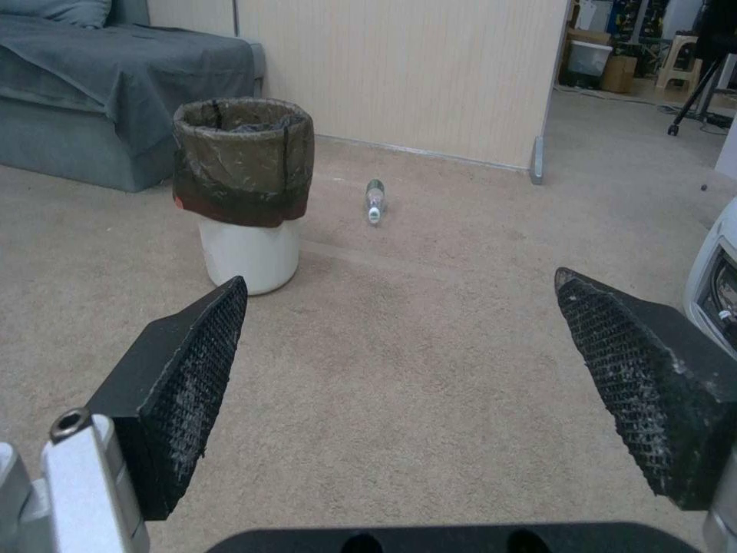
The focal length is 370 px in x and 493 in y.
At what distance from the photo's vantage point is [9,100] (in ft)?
3.52

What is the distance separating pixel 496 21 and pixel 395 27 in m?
0.38

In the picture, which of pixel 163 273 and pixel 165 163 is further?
pixel 165 163

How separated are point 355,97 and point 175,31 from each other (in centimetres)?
79.0

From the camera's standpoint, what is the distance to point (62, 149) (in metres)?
1.10

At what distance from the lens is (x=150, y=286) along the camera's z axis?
2.484ft

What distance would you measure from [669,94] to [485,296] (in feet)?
13.24

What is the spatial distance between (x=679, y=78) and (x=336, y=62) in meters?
4.00

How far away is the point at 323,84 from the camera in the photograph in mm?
1609

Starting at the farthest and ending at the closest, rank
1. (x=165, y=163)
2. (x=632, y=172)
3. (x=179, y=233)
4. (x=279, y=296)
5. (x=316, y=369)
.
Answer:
(x=632, y=172), (x=165, y=163), (x=179, y=233), (x=279, y=296), (x=316, y=369)

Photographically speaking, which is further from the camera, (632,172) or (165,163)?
(632,172)

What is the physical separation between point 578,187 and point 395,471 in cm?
127.8

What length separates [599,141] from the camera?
2.03 metres

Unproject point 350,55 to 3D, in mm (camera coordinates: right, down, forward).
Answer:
(-90, -688, 1540)

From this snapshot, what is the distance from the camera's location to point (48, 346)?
2.023 feet

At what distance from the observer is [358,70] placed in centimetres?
155.4

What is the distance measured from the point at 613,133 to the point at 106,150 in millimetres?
2481

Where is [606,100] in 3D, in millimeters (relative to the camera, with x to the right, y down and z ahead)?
(1971, -1132, 3155)

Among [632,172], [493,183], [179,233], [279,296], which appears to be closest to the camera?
[279,296]

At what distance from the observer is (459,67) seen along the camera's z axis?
4.765 feet

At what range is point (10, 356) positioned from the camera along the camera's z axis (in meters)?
0.59

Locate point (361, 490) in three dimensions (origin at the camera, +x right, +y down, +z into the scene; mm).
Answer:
(-13, 197, 467)

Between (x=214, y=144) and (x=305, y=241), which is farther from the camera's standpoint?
(x=305, y=241)
